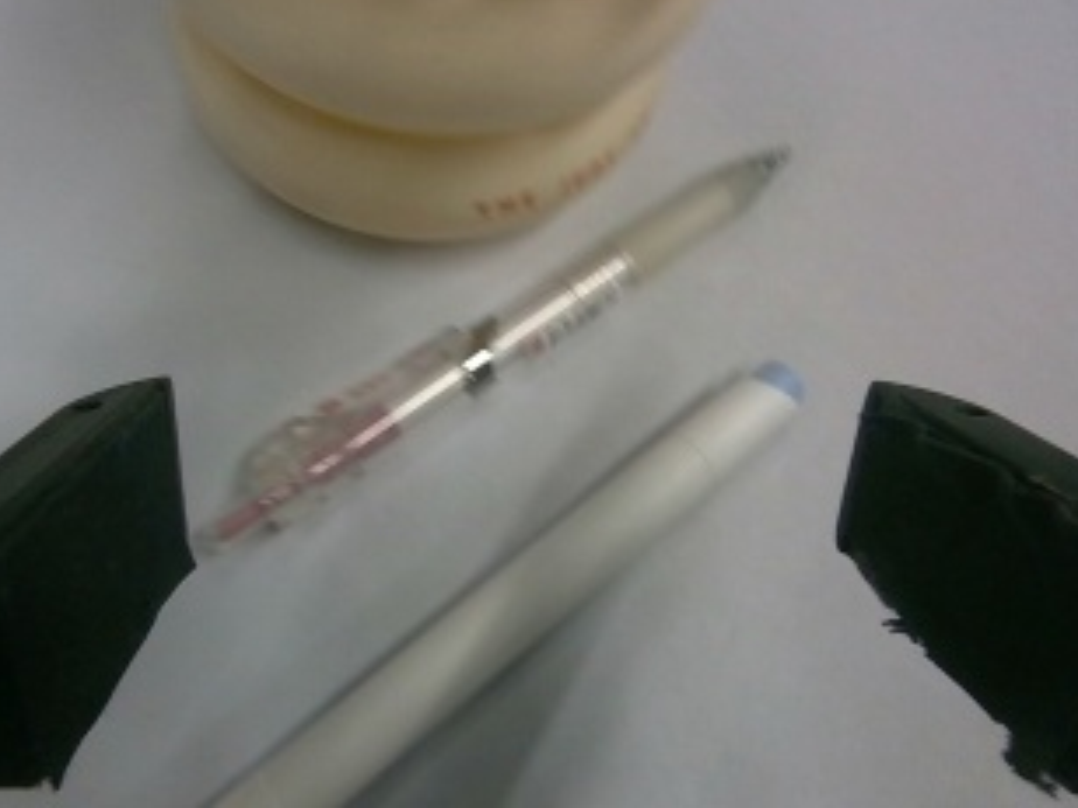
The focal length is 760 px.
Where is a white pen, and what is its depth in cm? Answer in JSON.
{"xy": [334, 753], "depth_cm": 12.7}
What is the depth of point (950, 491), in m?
0.076
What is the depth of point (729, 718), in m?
0.135
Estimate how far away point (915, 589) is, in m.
0.081
